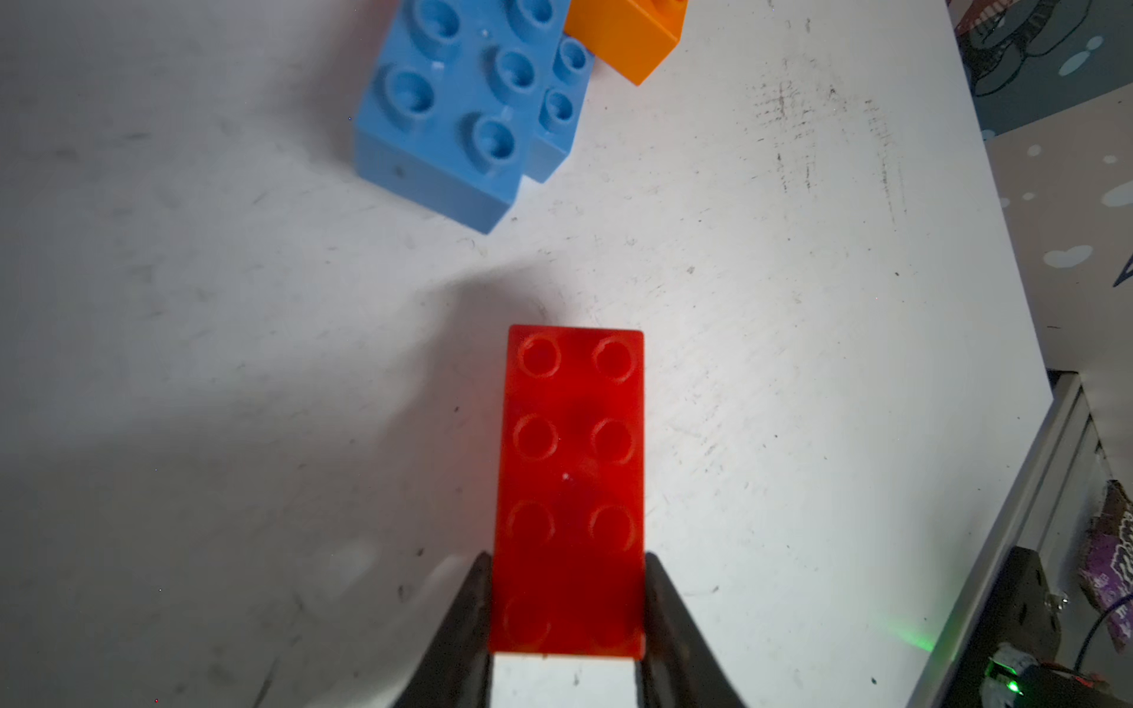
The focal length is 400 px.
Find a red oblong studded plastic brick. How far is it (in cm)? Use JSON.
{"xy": [573, 454], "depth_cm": 8.5}
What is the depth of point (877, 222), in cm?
22.6
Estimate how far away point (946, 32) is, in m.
0.29
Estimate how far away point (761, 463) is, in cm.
16.7
